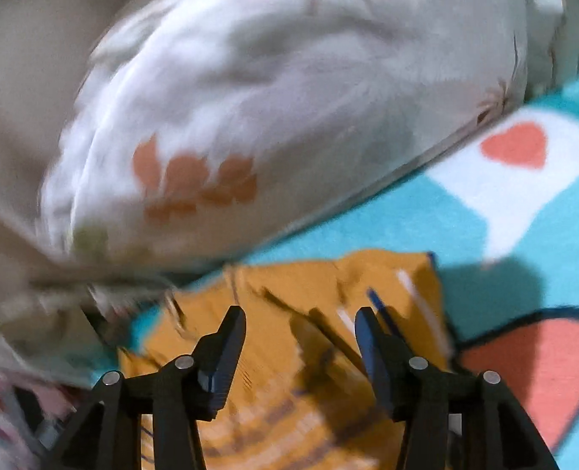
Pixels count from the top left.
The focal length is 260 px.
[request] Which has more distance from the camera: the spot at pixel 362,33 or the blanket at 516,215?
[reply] The blanket at 516,215.
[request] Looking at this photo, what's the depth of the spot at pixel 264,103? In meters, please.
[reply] 0.098 meters.
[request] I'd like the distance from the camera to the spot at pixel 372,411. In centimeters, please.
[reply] 12.1 centimeters.
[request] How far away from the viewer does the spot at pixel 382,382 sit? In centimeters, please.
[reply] 7.0 centimeters.
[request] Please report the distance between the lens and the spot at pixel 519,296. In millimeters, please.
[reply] 109 millimeters.
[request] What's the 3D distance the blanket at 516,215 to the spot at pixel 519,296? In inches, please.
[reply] 2.1 inches.
